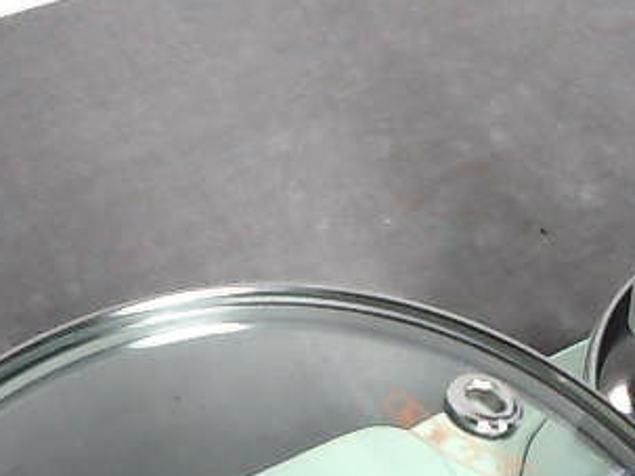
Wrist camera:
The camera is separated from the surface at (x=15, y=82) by 569 mm.
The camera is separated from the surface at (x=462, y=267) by 514 mm.
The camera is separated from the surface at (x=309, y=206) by 531 mm.
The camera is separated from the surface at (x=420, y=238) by 524 mm.
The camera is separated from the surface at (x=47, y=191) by 521 mm.
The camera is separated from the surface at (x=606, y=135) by 582 mm.
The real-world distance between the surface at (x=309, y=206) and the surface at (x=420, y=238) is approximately 63 mm.
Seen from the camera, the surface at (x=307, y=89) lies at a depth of 585 mm.
